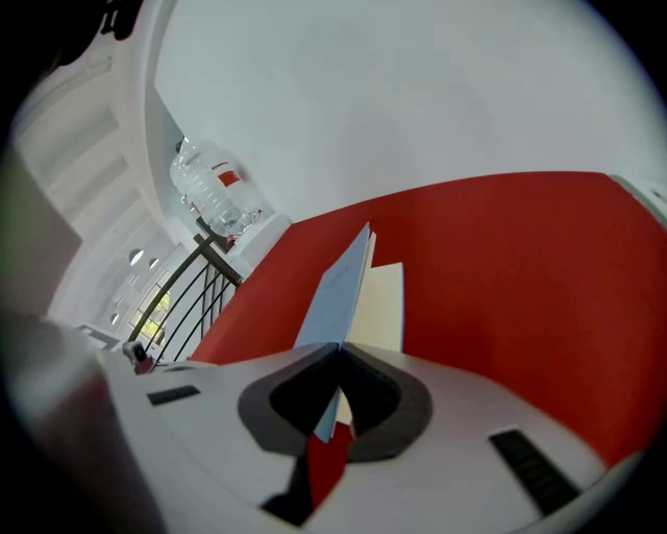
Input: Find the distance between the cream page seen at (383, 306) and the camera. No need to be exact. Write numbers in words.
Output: Twenty centimetres
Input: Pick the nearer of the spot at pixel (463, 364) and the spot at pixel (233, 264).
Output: The spot at pixel (463, 364)
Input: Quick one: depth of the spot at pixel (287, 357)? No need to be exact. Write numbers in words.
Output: Eight centimetres
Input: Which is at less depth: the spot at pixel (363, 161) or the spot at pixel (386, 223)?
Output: The spot at pixel (386, 223)
